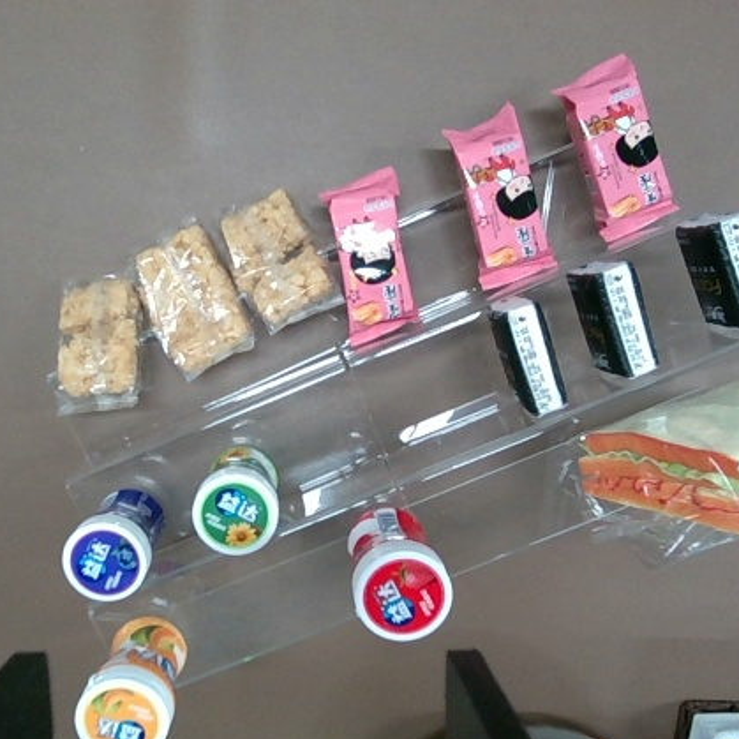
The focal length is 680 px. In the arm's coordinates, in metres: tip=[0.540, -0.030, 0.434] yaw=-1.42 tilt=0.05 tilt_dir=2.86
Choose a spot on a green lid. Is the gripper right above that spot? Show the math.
Green lid: at (237, 505)
Where the gripper would land: (298, 397)
Error right in the image ≈ -0.036 m
Error up in the image ≈ -0.046 m
Image right, in the arm's axes = (cos(yaw), sin(yaw)) = (cos(-1.42), sin(-1.42)) = (0.150, -0.989)
Image up, in the arm's axes = (-sin(yaw), cos(yaw)) = (0.989, 0.150)
Move = error right * image right + error up * image up = -0.036 * (0.150, -0.989) + (-0.046) * (0.989, 0.150) = (-0.051, 0.029) m
New position = tip + move = (0.540, -0.030) + (-0.051, 0.029) = (0.489, -0.001) m
Length of the move = sqrt((-0.051)^2 + 0.029^2) = 0.059 m
Lined up (within 0.02 m)? 0.059 >= 0.02, so no
